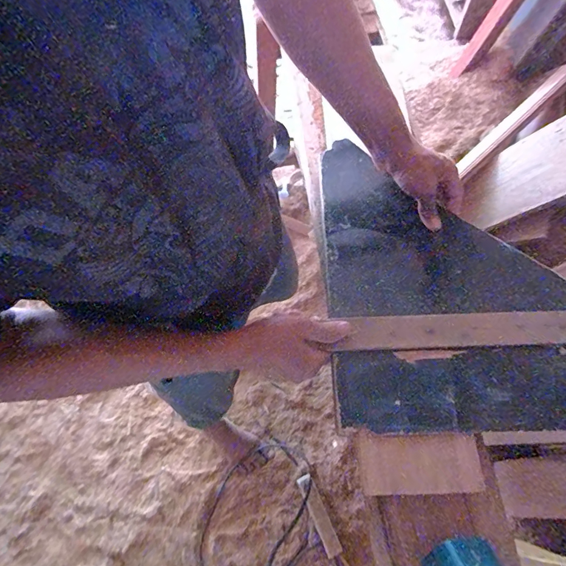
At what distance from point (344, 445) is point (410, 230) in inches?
31.08

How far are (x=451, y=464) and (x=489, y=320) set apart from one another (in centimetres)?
17.3

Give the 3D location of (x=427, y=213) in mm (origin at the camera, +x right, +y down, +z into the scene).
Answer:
(196, -94, 516)

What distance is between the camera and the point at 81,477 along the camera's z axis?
3.652 ft

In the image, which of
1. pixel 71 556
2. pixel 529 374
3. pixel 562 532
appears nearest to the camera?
pixel 529 374

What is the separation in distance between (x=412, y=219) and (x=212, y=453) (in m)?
0.918

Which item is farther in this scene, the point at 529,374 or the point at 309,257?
the point at 309,257

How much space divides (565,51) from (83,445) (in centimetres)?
182.8

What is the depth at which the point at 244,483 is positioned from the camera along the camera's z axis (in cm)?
108.5

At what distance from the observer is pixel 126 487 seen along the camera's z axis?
42.92 inches

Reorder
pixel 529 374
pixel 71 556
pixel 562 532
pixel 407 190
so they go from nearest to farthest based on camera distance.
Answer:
pixel 529 374, pixel 407 190, pixel 562 532, pixel 71 556

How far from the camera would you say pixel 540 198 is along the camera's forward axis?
1.006 meters

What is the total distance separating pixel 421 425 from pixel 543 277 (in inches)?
9.65

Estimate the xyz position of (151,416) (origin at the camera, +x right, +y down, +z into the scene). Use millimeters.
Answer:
(-401, 407, 1162)

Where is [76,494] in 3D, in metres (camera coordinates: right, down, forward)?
(-0.593, 0.607, 1.097)

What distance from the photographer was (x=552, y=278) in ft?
1.574

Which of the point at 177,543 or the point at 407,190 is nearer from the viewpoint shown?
the point at 407,190

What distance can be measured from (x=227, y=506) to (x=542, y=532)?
75.4cm

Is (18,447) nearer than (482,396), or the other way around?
(482,396)

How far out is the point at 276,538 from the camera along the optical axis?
1.026m

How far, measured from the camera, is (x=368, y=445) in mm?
426

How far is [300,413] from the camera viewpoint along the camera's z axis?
1.164 metres

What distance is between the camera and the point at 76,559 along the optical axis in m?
1.031
